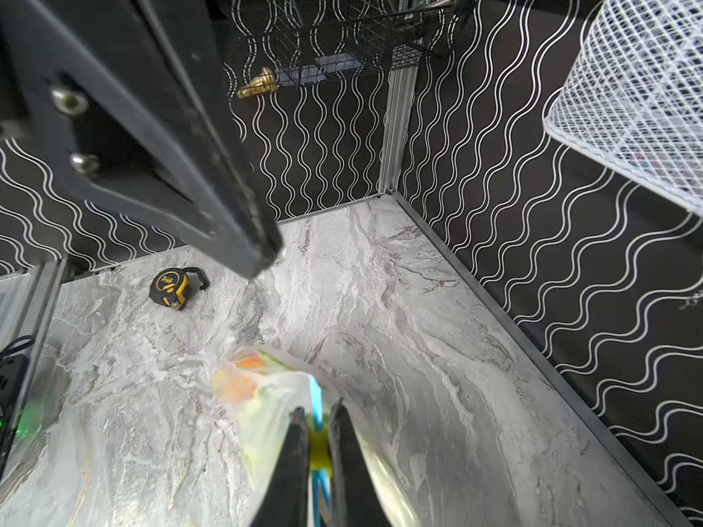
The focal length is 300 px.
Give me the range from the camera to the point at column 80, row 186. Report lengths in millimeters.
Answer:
88 millimeters.
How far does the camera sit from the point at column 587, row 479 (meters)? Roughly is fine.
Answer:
0.38 meters.
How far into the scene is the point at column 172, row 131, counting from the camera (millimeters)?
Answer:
66 millimeters.
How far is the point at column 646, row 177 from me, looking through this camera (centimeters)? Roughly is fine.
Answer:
21 centimeters.
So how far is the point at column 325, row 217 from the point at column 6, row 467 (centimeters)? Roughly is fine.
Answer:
60 centimeters.
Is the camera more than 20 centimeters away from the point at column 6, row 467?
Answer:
Yes.
